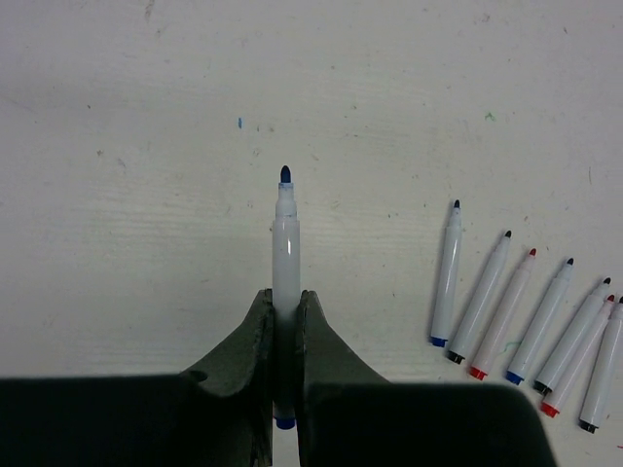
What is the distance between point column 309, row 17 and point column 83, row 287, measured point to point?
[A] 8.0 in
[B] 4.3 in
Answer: [A] 8.0 in
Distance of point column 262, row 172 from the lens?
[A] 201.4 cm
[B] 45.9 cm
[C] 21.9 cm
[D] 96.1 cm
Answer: [C] 21.9 cm
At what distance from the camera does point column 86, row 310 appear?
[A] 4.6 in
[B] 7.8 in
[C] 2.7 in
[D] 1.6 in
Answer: [B] 7.8 in
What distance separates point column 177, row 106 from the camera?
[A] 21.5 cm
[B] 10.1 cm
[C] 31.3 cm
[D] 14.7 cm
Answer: [A] 21.5 cm
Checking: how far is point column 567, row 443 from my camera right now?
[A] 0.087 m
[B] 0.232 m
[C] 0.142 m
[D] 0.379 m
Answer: [B] 0.232 m
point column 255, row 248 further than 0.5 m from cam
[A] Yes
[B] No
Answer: [B] No
